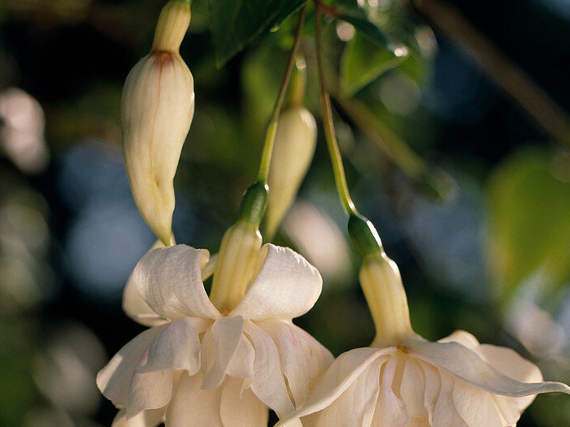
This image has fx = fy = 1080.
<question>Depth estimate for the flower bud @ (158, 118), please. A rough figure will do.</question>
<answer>about 20 cm</answer>
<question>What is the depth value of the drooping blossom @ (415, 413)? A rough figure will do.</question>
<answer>about 21 cm</answer>
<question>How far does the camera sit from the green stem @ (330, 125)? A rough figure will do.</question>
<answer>about 22 cm</answer>
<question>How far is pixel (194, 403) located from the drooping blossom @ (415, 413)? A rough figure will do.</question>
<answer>about 4 cm</answer>
